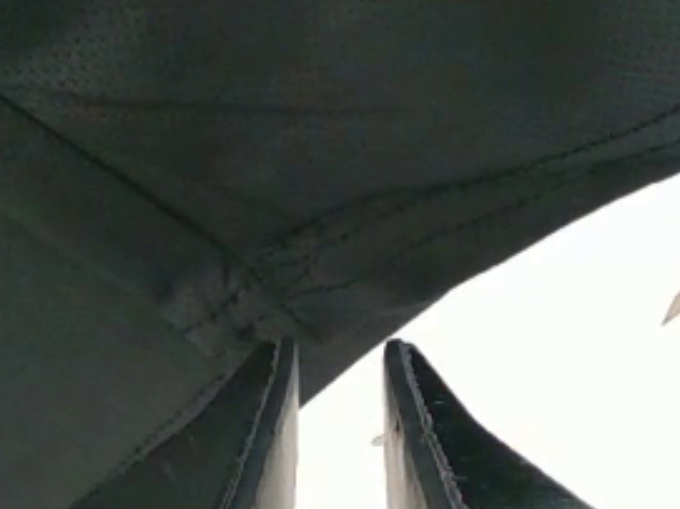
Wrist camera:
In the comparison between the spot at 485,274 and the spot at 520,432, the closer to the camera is the spot at 485,274.
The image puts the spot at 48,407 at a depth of 18 cm.
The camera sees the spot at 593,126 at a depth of 14 cm.
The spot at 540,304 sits 18 cm from the camera.
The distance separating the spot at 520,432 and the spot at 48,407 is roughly 9 cm.
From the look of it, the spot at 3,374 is 17 cm from the camera.
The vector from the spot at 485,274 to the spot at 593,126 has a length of 4 cm.
